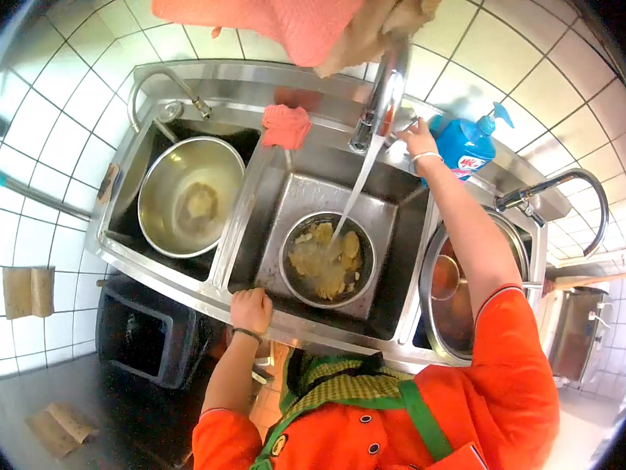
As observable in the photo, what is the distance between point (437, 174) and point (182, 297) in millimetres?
592

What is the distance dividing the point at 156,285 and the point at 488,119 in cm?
81.5

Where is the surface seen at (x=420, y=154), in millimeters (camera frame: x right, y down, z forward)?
(177, -133, 351)

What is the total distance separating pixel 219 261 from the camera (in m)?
0.52

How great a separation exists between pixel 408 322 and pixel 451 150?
396mm

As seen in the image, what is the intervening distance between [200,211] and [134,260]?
30.6 centimetres

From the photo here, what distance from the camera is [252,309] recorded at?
1.500 ft

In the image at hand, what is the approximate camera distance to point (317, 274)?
0.70 metres

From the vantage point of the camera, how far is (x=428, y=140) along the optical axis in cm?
36.4

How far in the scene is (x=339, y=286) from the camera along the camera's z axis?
0.69 m

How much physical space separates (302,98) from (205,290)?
1.693ft

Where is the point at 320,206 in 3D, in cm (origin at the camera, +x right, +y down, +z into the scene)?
(2.3, -9.2, 78.5)

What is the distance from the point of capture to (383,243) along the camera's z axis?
0.75 meters

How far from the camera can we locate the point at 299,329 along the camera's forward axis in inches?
19.24

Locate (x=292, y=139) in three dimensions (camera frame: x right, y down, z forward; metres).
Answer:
(-0.050, -0.240, 0.567)

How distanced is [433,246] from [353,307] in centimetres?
33.8

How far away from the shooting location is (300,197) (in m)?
0.79

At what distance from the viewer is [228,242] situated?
1.704ft
